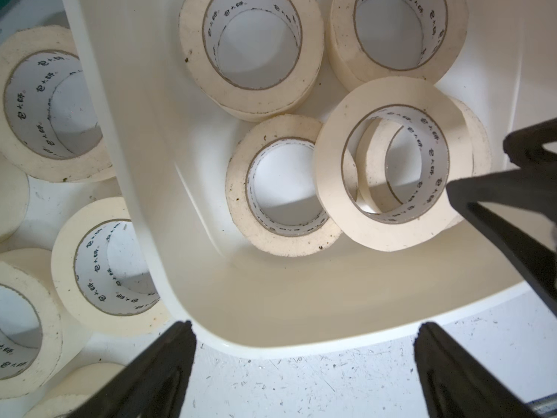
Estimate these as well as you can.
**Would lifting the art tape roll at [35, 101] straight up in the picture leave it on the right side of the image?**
no

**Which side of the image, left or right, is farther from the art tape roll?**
right

